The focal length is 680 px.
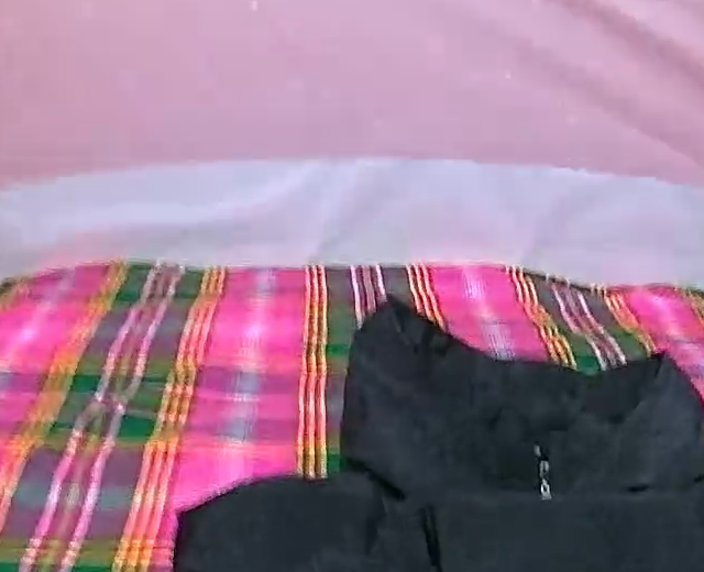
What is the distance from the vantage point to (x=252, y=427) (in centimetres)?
60.2

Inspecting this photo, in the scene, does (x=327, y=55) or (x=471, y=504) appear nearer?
(x=471, y=504)

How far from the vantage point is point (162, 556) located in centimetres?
44.2

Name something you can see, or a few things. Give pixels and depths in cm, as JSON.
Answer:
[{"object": "black jacket", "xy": [554, 561], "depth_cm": 35.1}, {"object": "pink plaid bedspread", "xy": [3, 528], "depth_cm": 45.1}]

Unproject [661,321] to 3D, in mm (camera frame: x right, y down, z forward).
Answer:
(418, 35, 855)

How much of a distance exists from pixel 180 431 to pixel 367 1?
580mm

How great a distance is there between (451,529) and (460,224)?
1.989 ft

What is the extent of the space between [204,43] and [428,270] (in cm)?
43.6

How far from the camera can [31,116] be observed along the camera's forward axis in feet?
2.848

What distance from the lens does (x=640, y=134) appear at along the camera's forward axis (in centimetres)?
88.1

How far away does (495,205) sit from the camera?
922mm

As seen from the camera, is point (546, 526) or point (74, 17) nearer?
point (546, 526)

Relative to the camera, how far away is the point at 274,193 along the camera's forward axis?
91.7 centimetres

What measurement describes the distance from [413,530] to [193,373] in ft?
1.143

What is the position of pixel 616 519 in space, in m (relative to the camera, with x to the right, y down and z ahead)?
(0.161, 0.138, 0.370)

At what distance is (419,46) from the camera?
85.1 cm

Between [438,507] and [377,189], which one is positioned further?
[377,189]

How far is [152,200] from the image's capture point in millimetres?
915
